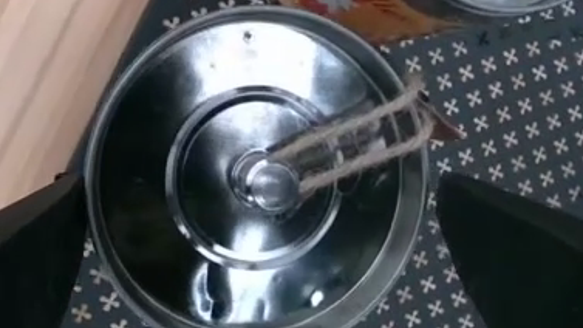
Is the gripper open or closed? The gripper is open.
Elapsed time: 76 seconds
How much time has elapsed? 76 seconds have elapsed.
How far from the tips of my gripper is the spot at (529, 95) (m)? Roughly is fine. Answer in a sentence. From the fingertips, the distance to the spot at (529, 95) comes to 0.17 metres.
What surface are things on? They are on a dark cloth with a small, light repeating pattern.
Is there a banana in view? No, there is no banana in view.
